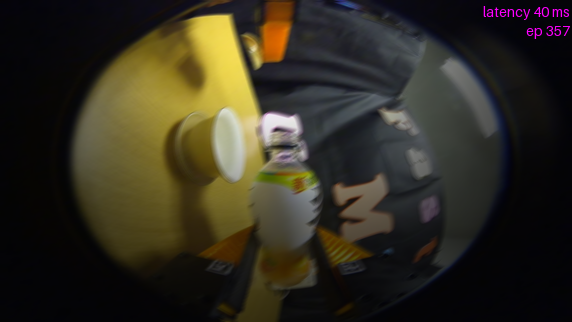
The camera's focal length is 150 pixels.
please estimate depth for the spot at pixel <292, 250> about 106 mm
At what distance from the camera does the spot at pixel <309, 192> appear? about 107 mm
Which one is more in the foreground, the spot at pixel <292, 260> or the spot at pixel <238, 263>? the spot at pixel <238, 263>
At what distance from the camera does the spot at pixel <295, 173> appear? about 104 mm
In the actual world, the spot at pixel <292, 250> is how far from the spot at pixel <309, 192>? about 65 mm
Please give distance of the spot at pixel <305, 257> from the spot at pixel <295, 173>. about 100 mm
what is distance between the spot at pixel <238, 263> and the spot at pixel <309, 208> about 73 mm
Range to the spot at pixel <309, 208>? about 106 mm
